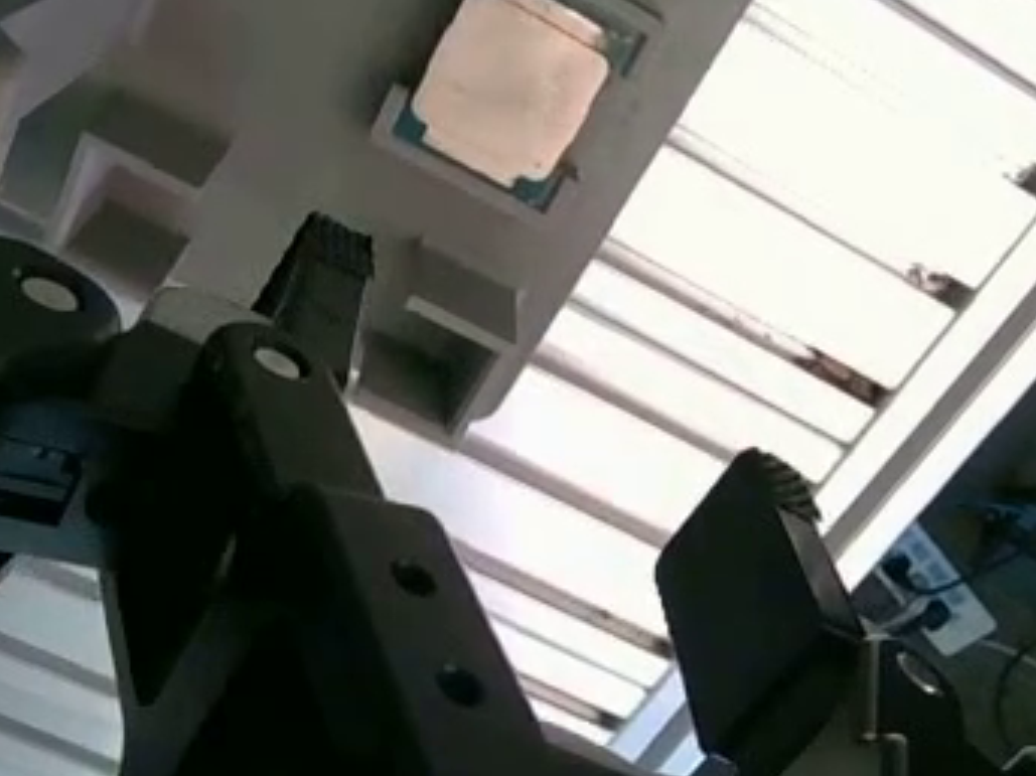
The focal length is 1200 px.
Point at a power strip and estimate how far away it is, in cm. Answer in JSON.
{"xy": [922, 563], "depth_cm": 131.4}
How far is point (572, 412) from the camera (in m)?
0.386
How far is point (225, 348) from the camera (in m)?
0.111
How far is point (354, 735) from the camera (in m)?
0.077
